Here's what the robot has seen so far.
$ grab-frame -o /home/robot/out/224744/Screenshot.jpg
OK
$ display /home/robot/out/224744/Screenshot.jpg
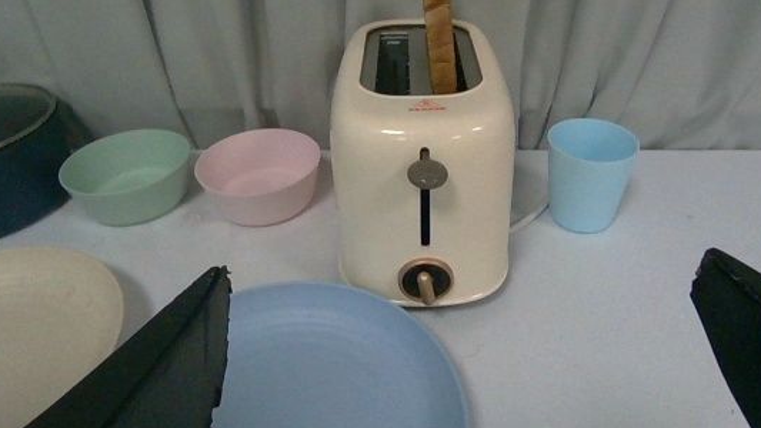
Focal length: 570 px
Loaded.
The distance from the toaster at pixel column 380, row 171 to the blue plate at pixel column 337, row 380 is 5.6 in.
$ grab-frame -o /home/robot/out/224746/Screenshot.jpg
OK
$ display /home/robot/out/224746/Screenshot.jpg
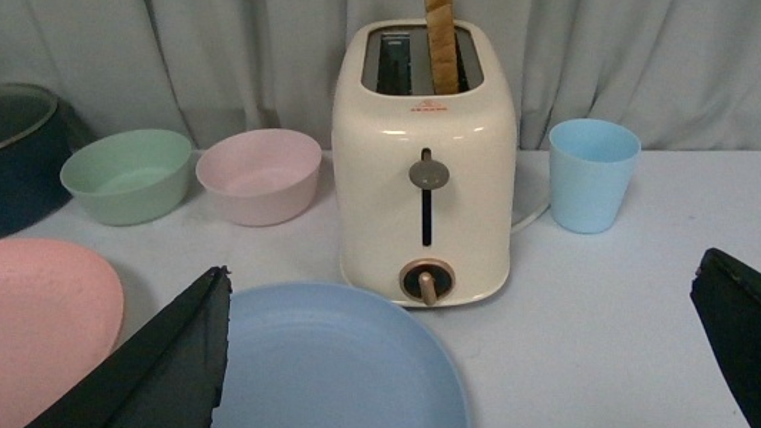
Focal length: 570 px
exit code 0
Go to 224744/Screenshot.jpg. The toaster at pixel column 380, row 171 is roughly 4.8 in across.
